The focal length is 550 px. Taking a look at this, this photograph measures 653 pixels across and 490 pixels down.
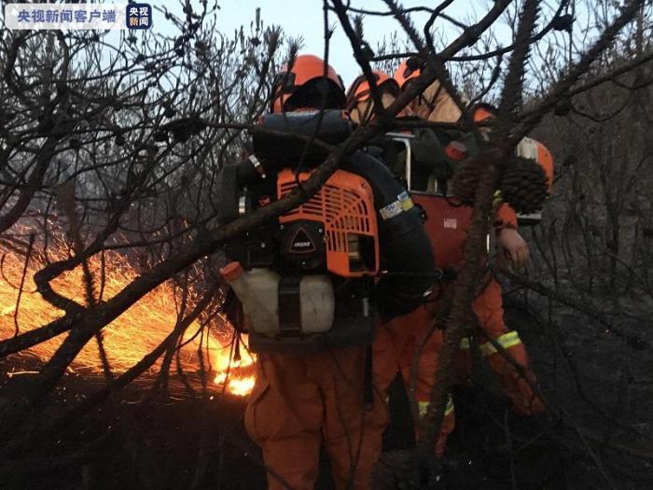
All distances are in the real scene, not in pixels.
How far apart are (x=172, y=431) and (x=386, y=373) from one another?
4.92ft

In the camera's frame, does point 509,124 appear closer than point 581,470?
Yes

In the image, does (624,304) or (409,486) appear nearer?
(409,486)

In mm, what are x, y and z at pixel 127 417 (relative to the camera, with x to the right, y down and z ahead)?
(-556, 482, 1530)

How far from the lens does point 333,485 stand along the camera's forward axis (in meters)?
2.99

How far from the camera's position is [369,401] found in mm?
2287

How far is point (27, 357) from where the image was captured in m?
4.45

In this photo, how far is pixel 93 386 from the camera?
3.96 m

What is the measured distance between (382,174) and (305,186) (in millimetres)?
756

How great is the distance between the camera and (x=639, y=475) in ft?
8.46

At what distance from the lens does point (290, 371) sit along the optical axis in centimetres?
222

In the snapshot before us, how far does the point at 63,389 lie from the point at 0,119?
89.9 inches

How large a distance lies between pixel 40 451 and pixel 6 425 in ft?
2.80

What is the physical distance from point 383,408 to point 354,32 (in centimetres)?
176

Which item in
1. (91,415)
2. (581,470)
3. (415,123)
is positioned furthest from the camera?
(91,415)

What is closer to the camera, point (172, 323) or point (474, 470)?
point (474, 470)

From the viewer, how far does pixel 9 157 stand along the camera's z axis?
247cm

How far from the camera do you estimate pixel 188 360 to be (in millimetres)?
4773

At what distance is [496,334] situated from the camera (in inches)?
126

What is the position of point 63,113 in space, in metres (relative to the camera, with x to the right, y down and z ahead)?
(-1.07, -0.54, 2.24)

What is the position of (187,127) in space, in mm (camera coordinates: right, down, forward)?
(-360, -303, 1414)

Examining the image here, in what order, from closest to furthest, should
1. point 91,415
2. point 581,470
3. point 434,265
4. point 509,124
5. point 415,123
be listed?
point 509,124 < point 415,123 < point 434,265 < point 581,470 < point 91,415

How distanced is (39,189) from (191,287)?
10.8 ft
